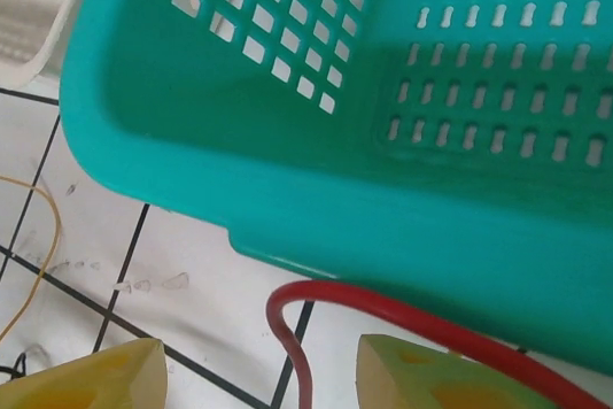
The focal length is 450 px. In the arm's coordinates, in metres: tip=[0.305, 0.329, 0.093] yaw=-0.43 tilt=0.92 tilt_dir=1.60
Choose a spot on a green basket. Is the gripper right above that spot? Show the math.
Green basket: at (230, 200)
Spot straight below the gripper: (375, 355)
Offset right in the picture ≈ 0.009 m, ignoring height (the point only appears left of the landing spot because of the viewpoint)
Offset up in the picture ≈ 0.026 m
Picture right, in the arm's axes = (cos(yaw), sin(yaw)) = (cos(-0.43), sin(-0.43)) = (0.909, -0.417)
Picture up, in the arm's axes = (-sin(yaw), cos(yaw)) = (0.417, 0.909)
Move = offset right · picture right + offset up · picture up = 0.009 · (0.909, -0.417) + 0.026 · (0.417, 0.909) = (0.019, 0.020) m
New position = tip + move = (0.305, 0.329) + (0.019, 0.020) = (0.324, 0.349) m
Distance to move = √(0.019² + 0.020²) = 0.028 m
Lined up (within 0.02 m)? 0.028 ≥ 0.02, so no
